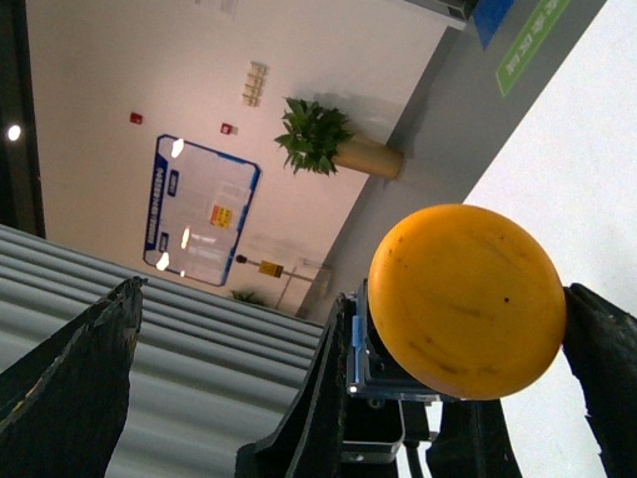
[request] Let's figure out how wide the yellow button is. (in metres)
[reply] 0.036
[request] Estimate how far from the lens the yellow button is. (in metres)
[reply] 0.089
